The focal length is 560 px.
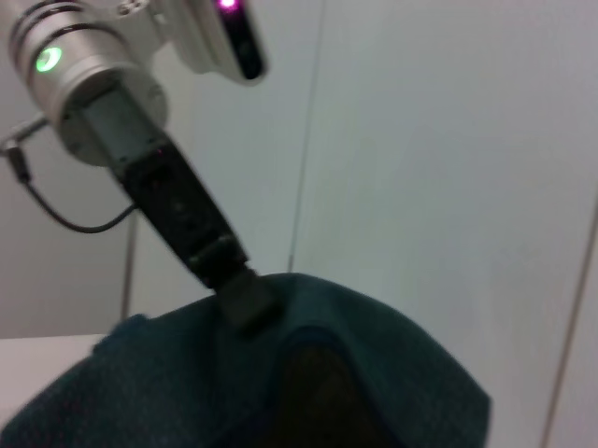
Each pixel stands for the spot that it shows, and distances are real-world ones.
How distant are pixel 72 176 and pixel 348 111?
0.82 meters

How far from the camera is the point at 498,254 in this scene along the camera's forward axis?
411 mm

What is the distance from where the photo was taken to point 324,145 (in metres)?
0.61

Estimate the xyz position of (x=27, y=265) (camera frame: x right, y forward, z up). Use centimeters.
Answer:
(-60.1, 123.6, -8.7)

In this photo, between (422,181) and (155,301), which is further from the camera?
(155,301)

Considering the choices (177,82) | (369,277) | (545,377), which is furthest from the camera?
(177,82)

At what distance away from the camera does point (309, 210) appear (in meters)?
0.64

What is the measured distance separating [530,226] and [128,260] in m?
1.06

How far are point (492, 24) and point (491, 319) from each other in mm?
215

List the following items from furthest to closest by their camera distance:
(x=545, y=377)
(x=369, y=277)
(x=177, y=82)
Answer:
(x=177, y=82) → (x=369, y=277) → (x=545, y=377)

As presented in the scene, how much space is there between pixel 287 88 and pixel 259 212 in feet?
0.55

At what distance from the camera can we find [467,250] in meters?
0.44

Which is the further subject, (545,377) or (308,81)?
(308,81)

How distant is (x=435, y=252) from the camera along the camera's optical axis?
0.47m

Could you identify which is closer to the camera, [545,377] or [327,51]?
[545,377]

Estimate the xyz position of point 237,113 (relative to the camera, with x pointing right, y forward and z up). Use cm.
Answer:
(-9.6, 80.6, 16.0)

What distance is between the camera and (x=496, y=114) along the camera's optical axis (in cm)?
41.2

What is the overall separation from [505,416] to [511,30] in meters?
0.27

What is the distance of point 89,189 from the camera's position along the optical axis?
121.8cm

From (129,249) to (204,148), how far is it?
1.574ft

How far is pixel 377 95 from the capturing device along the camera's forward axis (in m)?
0.53

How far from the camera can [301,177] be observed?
65.7 cm

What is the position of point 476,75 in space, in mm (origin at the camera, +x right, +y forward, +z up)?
(128, 428, 113)
